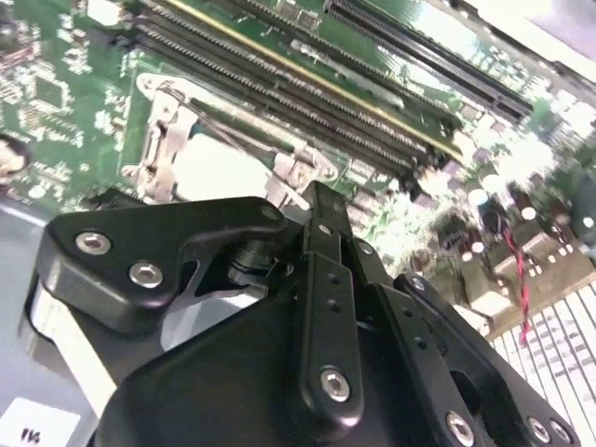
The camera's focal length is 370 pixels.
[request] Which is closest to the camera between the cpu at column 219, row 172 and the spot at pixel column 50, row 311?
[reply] The spot at pixel column 50, row 311
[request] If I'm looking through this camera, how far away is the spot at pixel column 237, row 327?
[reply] About 7.5 centimetres
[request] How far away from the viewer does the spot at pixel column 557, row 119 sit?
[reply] About 15.4 centimetres
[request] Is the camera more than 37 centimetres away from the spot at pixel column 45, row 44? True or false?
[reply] False
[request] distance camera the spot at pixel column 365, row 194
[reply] About 18.8 centimetres
